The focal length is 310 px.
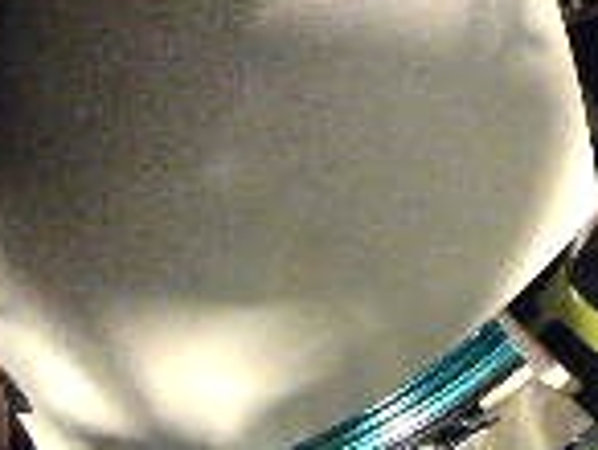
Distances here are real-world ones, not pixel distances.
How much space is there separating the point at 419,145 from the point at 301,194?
0.114ft

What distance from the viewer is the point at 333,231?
0.088m

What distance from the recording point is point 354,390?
13.8 centimetres

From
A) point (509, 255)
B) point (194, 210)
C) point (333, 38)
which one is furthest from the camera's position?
point (509, 255)

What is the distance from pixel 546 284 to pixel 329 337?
2.077 meters

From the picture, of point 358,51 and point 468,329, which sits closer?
point 358,51

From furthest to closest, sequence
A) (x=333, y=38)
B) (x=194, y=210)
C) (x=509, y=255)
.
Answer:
(x=509, y=255), (x=194, y=210), (x=333, y=38)

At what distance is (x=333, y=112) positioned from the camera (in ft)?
0.228

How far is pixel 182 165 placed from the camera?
73 mm

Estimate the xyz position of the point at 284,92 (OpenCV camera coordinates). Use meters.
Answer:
(-0.004, -0.029, 0.066)

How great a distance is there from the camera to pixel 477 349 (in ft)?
0.764

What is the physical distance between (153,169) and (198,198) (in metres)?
0.013

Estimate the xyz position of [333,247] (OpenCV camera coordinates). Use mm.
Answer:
(10, 7, 91)

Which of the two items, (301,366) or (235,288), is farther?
(301,366)

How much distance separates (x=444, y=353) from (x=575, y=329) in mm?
1992

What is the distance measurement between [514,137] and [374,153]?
5.0 cm

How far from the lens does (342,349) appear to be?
4.68 inches

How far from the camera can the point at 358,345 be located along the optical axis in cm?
11.9

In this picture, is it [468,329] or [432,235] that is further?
[468,329]

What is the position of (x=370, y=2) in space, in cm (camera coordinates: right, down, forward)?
(1.4, -4.9, 5.5)

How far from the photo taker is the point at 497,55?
6.4 cm

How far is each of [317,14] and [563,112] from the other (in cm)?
9.4

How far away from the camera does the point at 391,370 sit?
0.135m
